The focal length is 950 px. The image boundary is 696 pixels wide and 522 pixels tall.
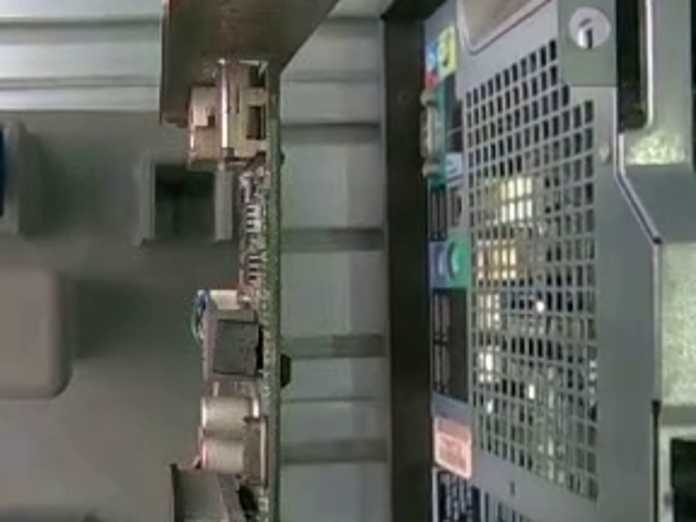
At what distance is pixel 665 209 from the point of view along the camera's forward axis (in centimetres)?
21.1

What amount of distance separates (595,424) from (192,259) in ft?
0.55

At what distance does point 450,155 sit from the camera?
0.33 meters

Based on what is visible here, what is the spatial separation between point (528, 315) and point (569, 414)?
0.04 meters

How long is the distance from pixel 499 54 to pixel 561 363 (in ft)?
0.31

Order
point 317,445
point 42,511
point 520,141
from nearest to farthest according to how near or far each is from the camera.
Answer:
point 520,141 < point 42,511 < point 317,445

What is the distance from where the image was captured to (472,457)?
0.31m

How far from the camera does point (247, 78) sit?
145 mm

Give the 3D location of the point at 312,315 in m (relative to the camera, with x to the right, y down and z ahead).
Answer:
(-0.014, 0.021, 0.359)

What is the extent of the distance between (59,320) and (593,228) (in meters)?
0.12

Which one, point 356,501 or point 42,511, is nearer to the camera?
point 42,511

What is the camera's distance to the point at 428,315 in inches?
13.78

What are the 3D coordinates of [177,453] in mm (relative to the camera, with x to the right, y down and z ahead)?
(-62, 71, 343)

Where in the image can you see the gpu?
(238, 344)

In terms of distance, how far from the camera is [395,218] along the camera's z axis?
13.74 inches

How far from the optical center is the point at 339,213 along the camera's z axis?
36.2 cm

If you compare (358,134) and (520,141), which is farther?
(358,134)

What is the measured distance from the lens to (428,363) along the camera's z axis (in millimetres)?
349
